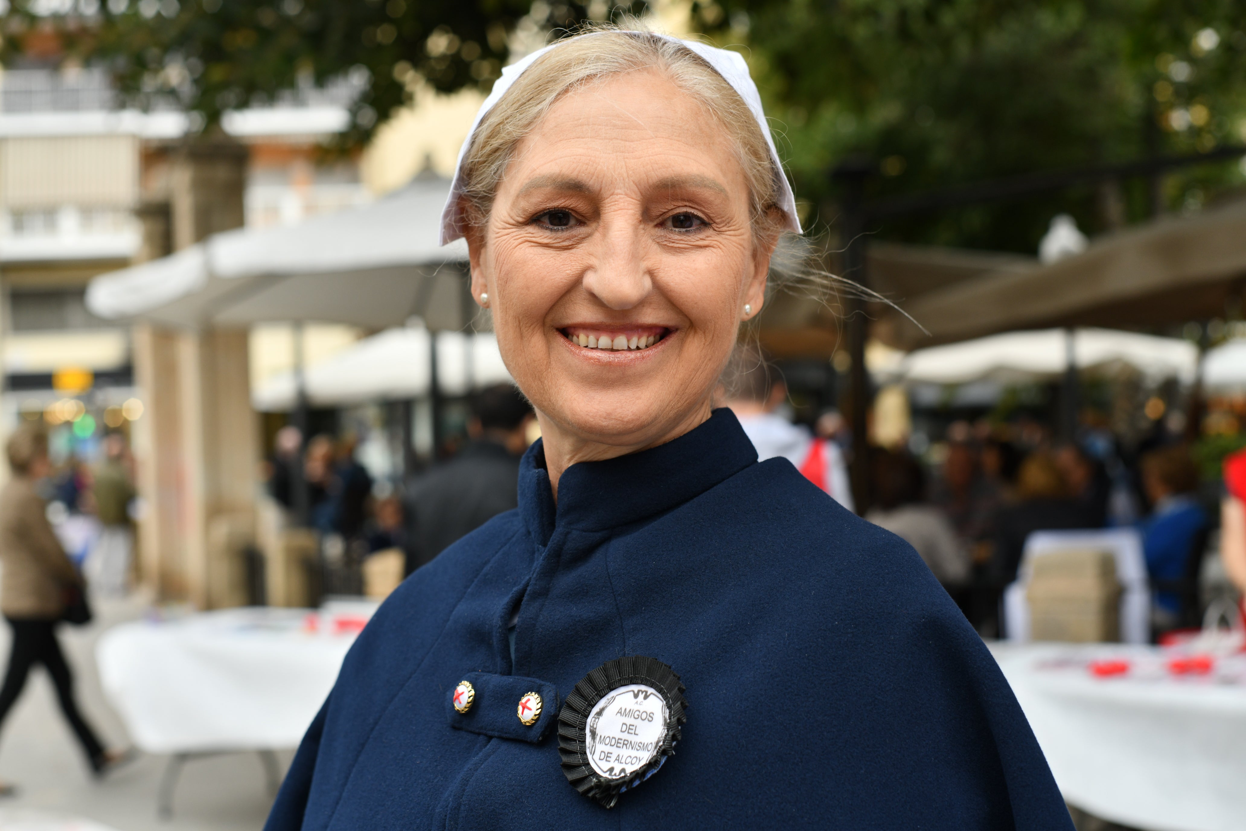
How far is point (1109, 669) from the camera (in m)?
3.807
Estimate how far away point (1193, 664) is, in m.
3.730
